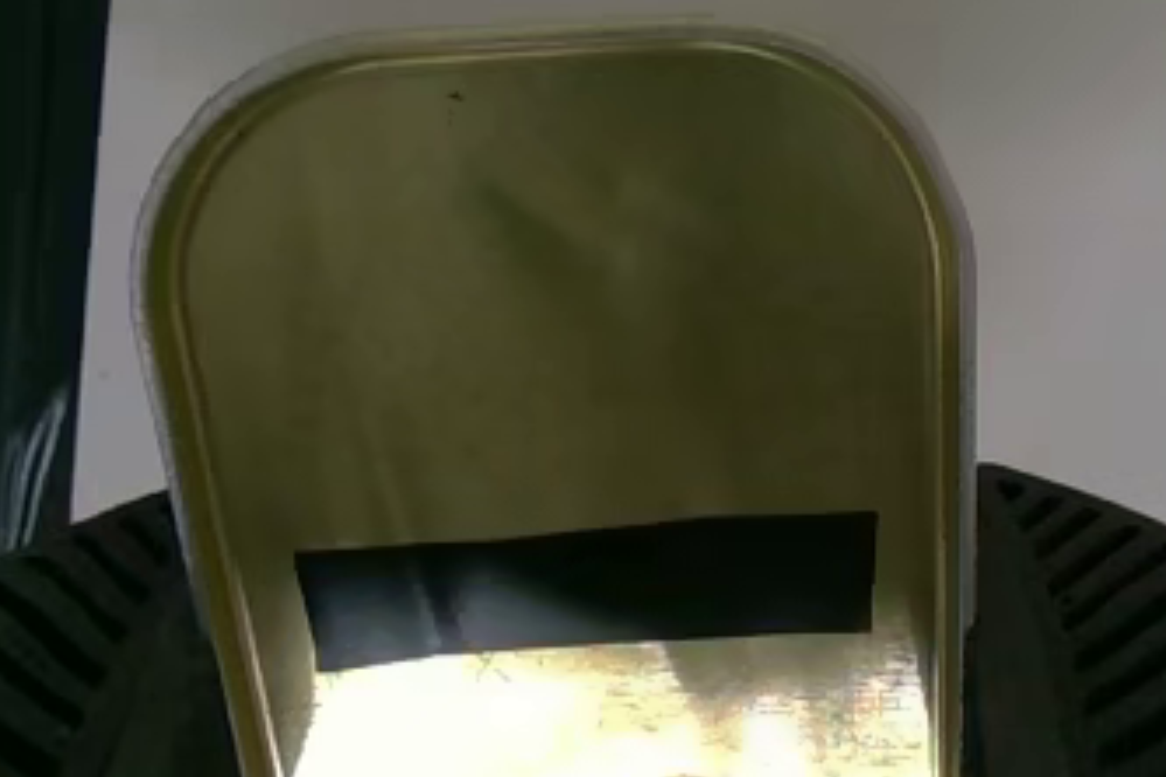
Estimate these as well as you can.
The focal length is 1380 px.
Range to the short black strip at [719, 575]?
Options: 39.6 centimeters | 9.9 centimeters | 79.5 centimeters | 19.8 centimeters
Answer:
9.9 centimeters
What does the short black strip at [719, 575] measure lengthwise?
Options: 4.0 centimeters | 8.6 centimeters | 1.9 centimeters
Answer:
4.0 centimeters
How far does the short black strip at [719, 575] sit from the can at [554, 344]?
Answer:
2.0 centimeters.
